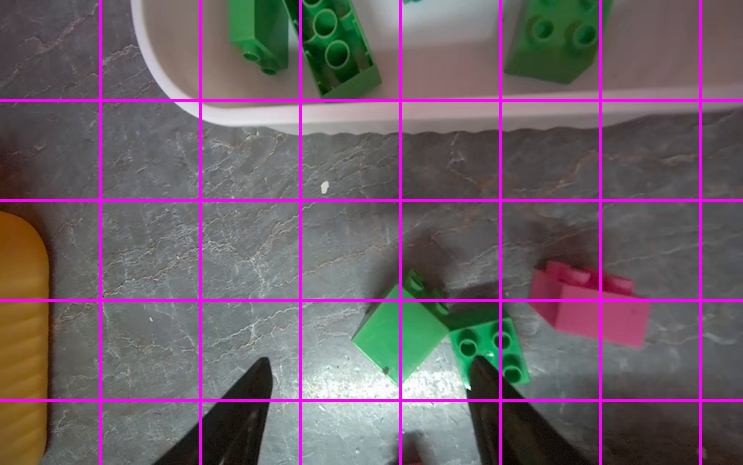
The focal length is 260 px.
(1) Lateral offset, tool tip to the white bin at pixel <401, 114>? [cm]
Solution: right 1.3 cm
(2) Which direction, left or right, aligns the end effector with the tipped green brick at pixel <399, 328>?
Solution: right
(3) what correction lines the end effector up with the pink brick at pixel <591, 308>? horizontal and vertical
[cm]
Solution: right 9.5 cm, up 1.0 cm
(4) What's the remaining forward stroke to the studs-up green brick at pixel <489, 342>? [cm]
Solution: 2.9 cm
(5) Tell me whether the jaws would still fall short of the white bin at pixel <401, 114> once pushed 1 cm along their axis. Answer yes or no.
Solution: yes
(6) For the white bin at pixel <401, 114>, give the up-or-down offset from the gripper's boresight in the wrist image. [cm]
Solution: up 7.9 cm
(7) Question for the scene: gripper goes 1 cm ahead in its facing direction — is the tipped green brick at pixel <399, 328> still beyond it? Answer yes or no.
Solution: yes
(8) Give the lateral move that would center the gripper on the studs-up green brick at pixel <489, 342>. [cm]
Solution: right 6.2 cm
